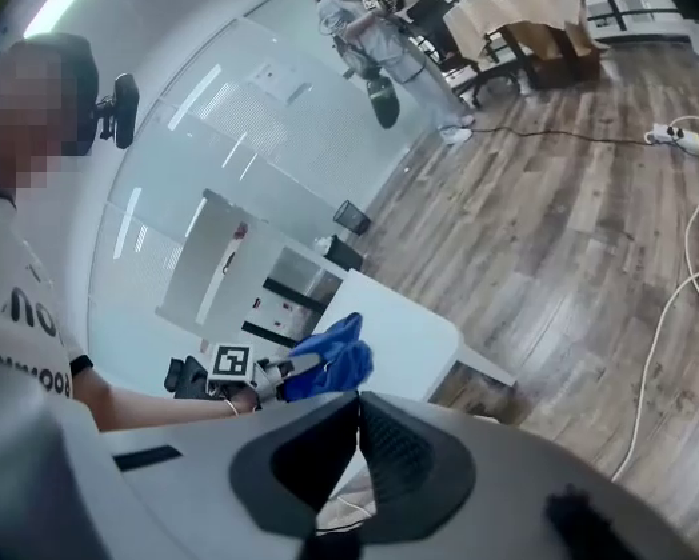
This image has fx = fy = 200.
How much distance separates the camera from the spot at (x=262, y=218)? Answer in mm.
1756 mm.
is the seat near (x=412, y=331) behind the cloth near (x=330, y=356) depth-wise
No.
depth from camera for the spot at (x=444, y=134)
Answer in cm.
124.9 cm.
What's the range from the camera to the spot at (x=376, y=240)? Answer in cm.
149.6 cm.
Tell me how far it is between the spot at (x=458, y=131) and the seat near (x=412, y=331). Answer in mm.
1614 mm.
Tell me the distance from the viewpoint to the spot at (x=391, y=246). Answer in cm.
129.5 cm.
